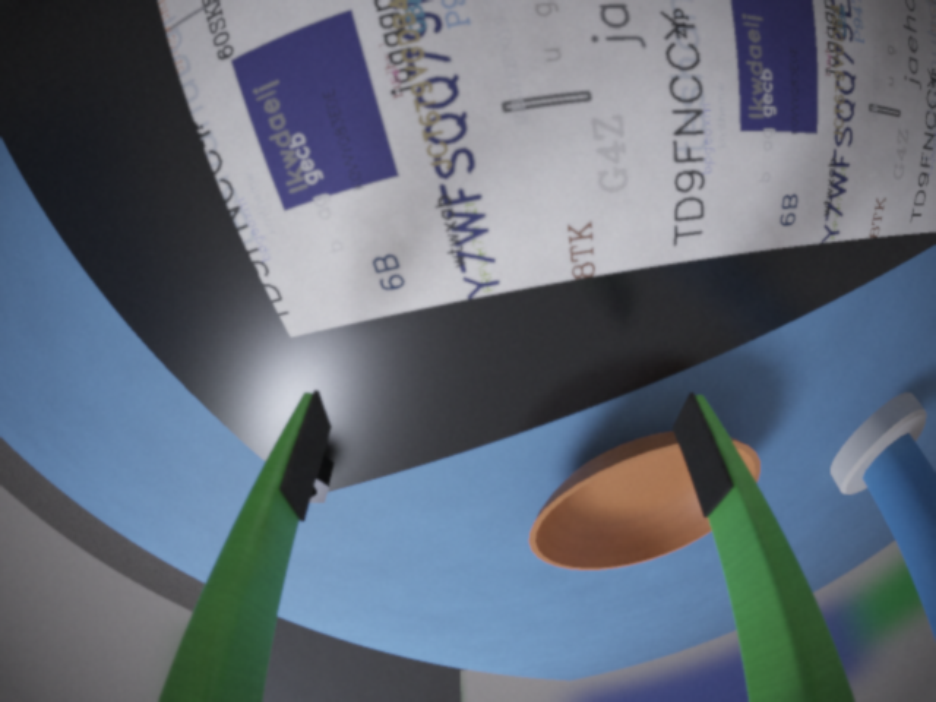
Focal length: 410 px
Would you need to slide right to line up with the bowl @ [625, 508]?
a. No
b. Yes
b
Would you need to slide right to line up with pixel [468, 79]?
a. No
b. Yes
a
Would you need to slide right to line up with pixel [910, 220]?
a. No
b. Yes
b
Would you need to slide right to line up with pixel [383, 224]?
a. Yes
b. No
b
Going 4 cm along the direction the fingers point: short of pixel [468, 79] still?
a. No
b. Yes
a
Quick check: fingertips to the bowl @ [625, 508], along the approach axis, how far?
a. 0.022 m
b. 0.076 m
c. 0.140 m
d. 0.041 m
a
